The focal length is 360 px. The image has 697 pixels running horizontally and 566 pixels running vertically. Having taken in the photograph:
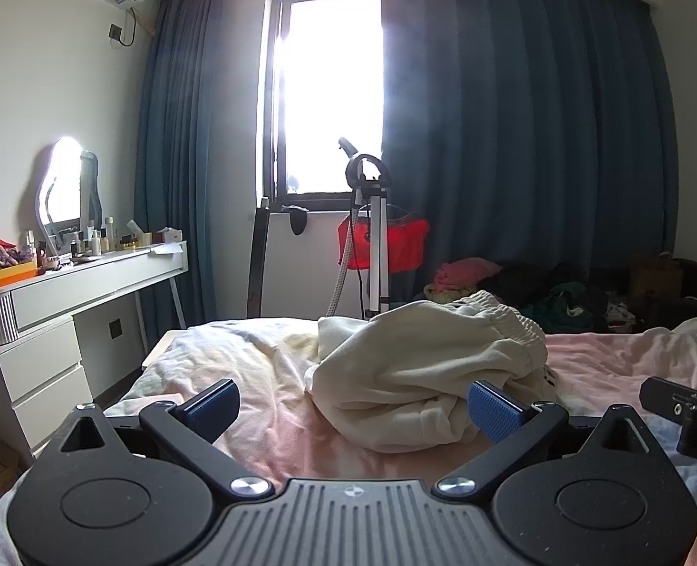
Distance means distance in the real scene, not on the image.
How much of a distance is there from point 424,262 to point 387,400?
1.355 meters

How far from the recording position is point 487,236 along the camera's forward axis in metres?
1.626

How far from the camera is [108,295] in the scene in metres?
1.165

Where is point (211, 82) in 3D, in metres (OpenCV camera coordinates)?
(-0.812, -1.194, 1.758)

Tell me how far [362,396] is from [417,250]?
3.418 ft

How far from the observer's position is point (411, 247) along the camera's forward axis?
1377 mm

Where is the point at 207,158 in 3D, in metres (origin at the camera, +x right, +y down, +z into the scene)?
(-0.797, -0.706, 1.815)

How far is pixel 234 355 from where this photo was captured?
55.9 centimetres

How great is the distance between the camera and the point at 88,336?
1.427 meters

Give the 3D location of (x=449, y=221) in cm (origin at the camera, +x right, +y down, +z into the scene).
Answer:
(47.8, -29.5, 163.9)

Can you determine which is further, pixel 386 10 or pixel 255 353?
pixel 386 10

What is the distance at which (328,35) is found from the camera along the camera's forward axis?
172.2 cm

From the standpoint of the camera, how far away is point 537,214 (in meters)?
1.533

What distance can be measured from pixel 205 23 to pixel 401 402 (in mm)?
2434

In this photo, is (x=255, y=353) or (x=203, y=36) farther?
(x=203, y=36)

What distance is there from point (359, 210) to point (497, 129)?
84.8cm

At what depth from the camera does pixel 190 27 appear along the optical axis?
1683mm

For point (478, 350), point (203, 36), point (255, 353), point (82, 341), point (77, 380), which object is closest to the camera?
point (478, 350)

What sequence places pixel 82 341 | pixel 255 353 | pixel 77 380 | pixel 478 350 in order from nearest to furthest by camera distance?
pixel 478 350 < pixel 255 353 < pixel 77 380 < pixel 82 341

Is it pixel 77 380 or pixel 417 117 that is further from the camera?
pixel 417 117

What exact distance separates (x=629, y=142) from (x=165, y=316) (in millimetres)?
2715

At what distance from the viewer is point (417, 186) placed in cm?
164.7

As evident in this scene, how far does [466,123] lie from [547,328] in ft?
3.351
